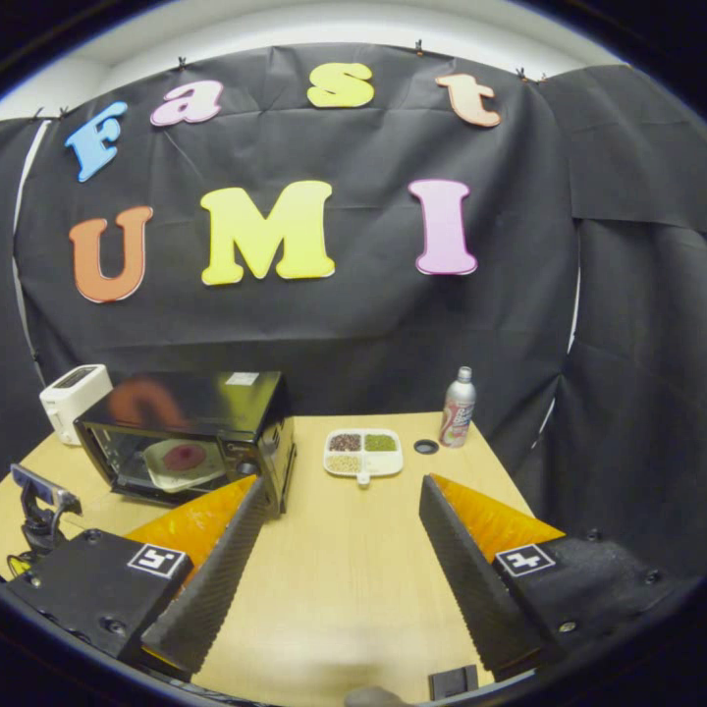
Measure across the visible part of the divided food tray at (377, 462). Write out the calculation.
True span ≈ 15.7 cm
Edge pixels: (323, 457), (403, 457)
Span in the image = 403 - 323 = 80 px
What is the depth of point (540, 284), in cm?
71.6
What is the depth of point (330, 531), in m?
0.42
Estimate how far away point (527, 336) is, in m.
0.77
